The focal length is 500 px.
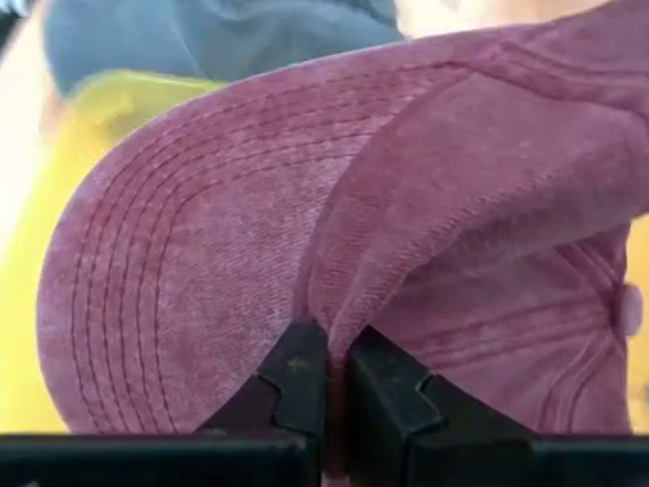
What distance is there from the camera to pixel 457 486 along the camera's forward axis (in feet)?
0.15

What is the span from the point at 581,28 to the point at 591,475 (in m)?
0.13

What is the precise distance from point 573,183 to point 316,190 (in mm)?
57

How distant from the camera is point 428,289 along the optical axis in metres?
0.12

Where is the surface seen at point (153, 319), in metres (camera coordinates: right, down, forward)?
(-0.042, 0.019, 0.116)

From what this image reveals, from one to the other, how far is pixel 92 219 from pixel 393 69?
0.281 ft

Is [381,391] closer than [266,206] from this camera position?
Yes

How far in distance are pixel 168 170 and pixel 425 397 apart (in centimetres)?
8.8

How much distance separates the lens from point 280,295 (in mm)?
115

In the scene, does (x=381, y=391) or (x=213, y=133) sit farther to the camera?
(x=213, y=133)

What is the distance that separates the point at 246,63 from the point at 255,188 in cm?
16.6

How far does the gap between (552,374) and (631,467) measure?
110 millimetres

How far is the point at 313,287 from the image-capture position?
106 millimetres

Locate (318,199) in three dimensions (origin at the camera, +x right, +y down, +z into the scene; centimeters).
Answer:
(-0.2, -1.1, 12.1)

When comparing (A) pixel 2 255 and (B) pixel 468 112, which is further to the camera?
(A) pixel 2 255

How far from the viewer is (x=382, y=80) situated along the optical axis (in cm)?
12.7

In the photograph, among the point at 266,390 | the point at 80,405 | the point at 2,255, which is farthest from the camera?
the point at 2,255

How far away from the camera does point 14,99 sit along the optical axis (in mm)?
308

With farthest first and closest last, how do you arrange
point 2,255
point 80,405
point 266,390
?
point 2,255, point 80,405, point 266,390

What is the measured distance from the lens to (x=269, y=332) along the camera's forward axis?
114 millimetres

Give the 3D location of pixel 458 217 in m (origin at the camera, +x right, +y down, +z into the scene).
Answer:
(0.027, -0.005, 0.101)

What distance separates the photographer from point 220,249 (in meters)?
0.12

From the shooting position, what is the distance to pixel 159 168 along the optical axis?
0.406 feet
